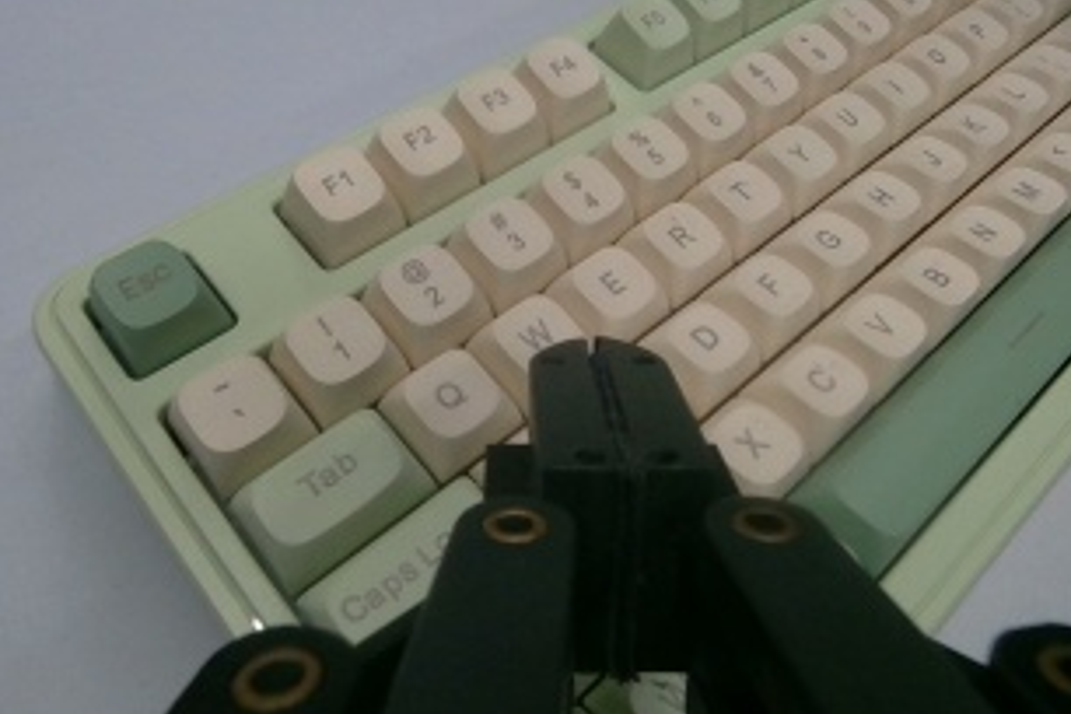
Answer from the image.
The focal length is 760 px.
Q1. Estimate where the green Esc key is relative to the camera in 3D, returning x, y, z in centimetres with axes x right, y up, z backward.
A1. -5.8, 0.8, -12.4

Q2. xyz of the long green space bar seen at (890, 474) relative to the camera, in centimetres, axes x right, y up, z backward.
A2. 6.3, -1.9, -12.5

